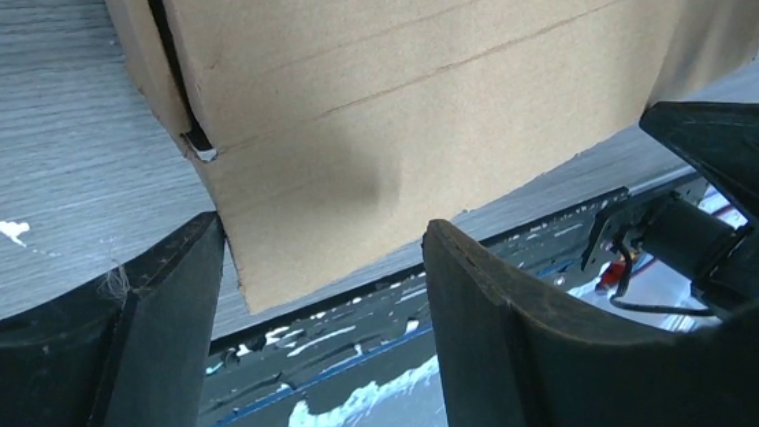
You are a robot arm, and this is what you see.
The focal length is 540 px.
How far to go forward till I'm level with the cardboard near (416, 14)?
3.0 cm
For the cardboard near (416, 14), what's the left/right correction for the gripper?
right 2.4 cm
